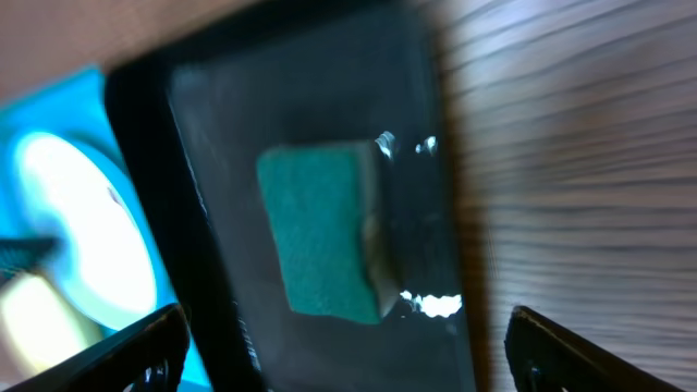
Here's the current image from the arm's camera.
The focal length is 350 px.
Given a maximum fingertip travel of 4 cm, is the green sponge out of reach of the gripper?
yes
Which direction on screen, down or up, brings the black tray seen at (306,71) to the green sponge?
down
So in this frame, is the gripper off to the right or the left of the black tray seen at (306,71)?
right
